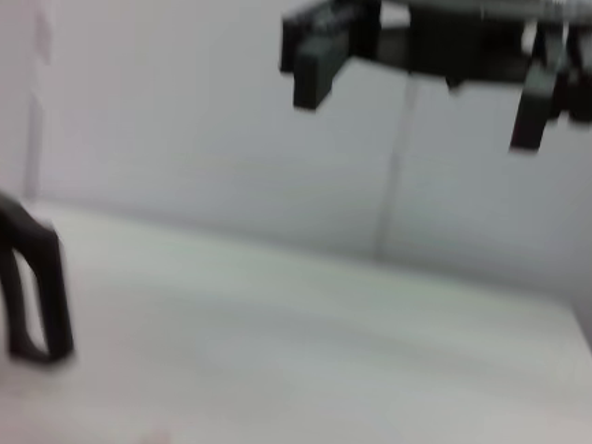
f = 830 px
How far off is point (x=353, y=88) from whoever took this picture, in cm?
I'd say 82.8 cm.
How far off is point (x=386, y=314) from whoever took this picture, in cm?
I'd say 77.5 cm.
How far off is point (x=153, y=58) from whoever took this picture, in cm?
I'd say 85.2 cm.
